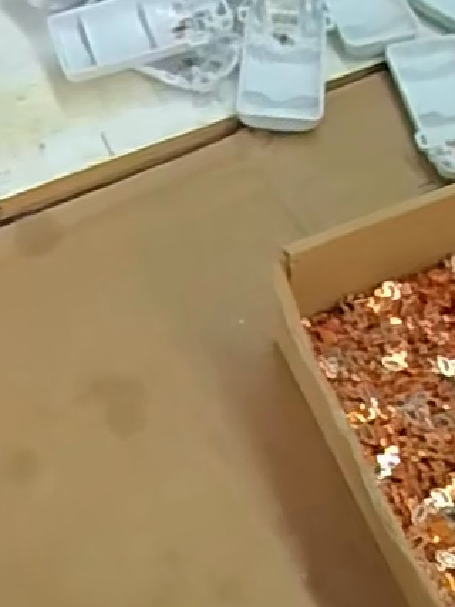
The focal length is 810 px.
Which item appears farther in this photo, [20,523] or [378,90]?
[378,90]

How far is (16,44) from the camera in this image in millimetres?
466

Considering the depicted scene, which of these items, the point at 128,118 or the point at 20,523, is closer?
the point at 20,523

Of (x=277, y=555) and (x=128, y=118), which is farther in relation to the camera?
(x=128, y=118)

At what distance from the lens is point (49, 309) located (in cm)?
40.0

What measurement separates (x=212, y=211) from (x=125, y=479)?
14.8 cm

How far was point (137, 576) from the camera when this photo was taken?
0.333m

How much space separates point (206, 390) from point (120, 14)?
22.1cm

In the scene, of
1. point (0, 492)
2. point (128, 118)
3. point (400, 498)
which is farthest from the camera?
point (128, 118)

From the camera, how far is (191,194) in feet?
1.409

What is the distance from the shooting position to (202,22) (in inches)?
17.93

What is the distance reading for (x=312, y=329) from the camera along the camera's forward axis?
1.188 feet

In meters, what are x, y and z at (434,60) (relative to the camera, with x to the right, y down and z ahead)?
(0.115, -0.135, 0.455)

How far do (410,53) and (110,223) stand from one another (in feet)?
0.636

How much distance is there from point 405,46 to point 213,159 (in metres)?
0.128

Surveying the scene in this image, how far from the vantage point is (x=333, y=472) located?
1.162ft

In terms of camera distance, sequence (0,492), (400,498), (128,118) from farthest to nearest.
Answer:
(128,118) > (0,492) > (400,498)

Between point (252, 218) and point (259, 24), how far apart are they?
0.127 m

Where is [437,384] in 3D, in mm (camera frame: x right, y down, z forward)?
(92, 36, 354)

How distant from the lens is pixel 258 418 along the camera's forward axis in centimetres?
36.9

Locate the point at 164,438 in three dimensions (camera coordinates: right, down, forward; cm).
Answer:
(-2.9, 6.1, 36.5)

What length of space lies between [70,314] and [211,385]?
0.080 m

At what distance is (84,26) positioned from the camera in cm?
45.4
